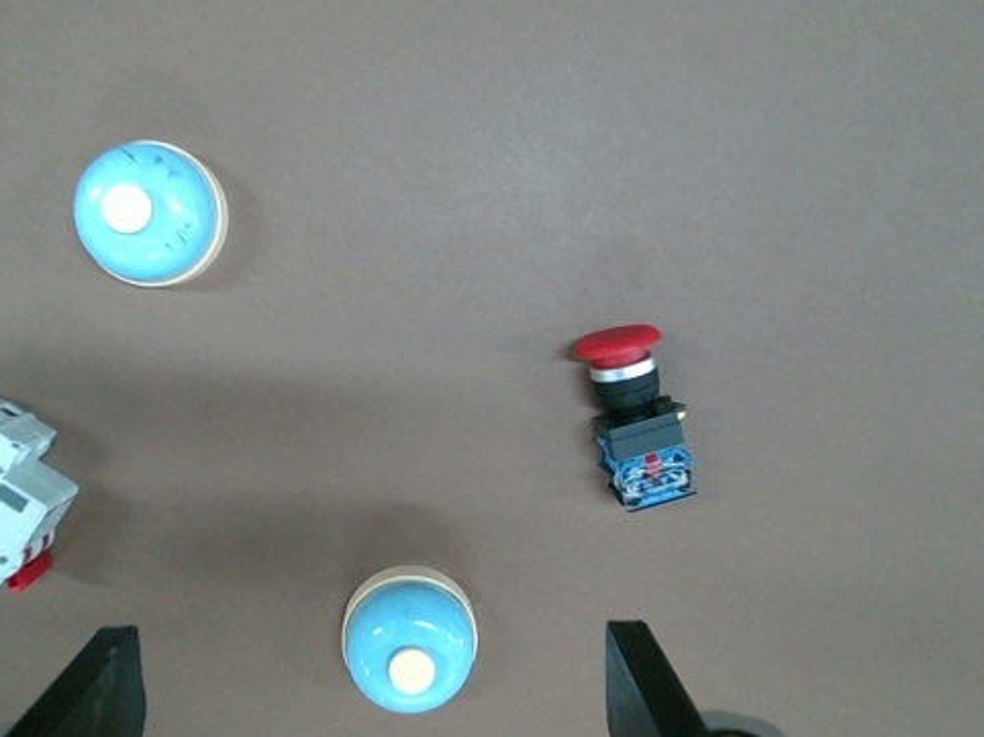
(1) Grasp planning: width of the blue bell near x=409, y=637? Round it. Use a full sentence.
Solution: For the blue bell near x=409, y=637, the width is 6 centimeters.
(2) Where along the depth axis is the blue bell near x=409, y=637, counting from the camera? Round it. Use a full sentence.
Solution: The camera sees the blue bell near x=409, y=637 at a depth of 34 centimeters.
